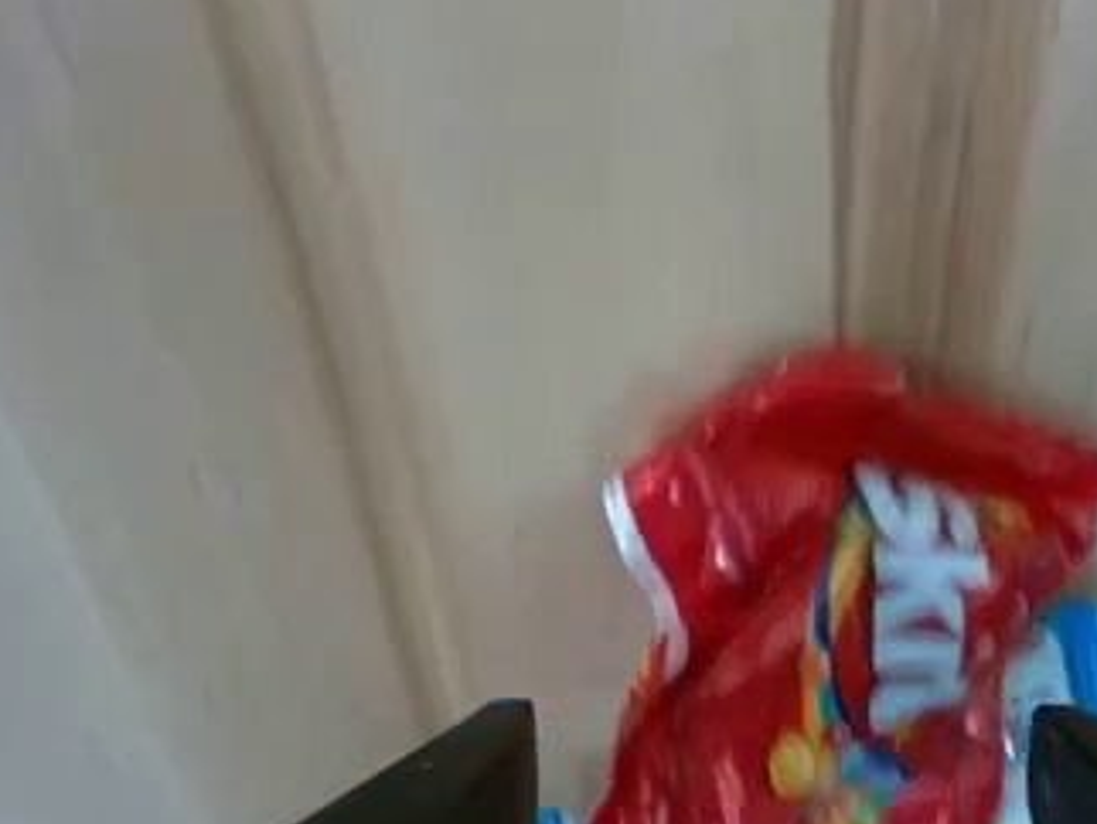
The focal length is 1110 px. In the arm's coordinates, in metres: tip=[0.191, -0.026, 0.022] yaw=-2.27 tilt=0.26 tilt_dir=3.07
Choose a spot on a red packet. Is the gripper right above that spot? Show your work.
Red packet: at (839, 658)
Spot straight below the gripper: (774, 707)
Gap right in the image: about 0.007 m
Gap up in the image: about 0.004 m
Image right, in the arm's axes = (cos(yaw), sin(yaw)) = (cos(-2.27), sin(-2.27)) = (-0.644, -0.765)
Image up, in the arm's axes = (-sin(yaw), cos(yaw)) = (0.765, -0.644)
Move = gap right * image right + gap up * image up = 0.007 * (-0.644, -0.765) + 0.004 * (0.765, -0.644) = (-0.001, -0.008) m
Goal = tip + move = (0.191, -0.026) + (-0.001, -0.008) = (0.190, -0.034) m
Distance to move = sqrt((-0.001)^2 + (-0.008)^2) = 0.008 m
Lined up (within 0.02 m)? 0.008 < 0.02, so yes
